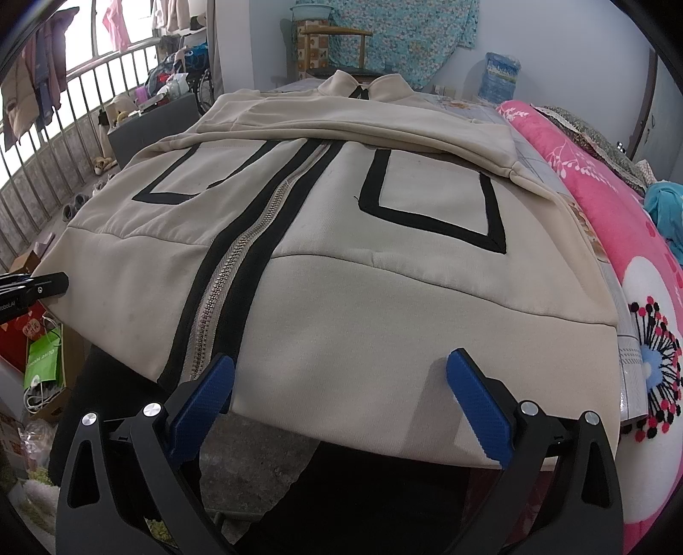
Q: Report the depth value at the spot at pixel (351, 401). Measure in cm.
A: 10.7 cm
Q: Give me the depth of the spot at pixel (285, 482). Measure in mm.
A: 431 mm
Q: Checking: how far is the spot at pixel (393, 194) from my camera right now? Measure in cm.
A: 19.5 cm
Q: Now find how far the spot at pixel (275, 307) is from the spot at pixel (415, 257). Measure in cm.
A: 8.4 cm
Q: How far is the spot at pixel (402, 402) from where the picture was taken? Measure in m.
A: 0.106 m
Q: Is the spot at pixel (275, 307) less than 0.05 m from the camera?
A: no
